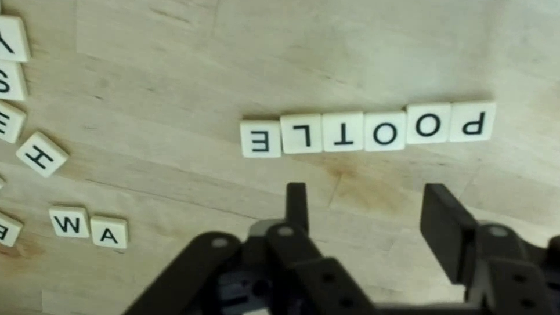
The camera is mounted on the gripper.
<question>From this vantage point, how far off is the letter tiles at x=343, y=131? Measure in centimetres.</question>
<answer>19.3 cm, roughly.</answer>
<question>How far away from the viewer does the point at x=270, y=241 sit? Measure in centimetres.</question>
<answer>Around 12.0 cm.</answer>
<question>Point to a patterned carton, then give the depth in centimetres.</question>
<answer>No patterned carton in view, so I can't say.</answer>
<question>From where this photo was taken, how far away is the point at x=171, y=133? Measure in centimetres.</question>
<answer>20.3 cm from the camera.</answer>
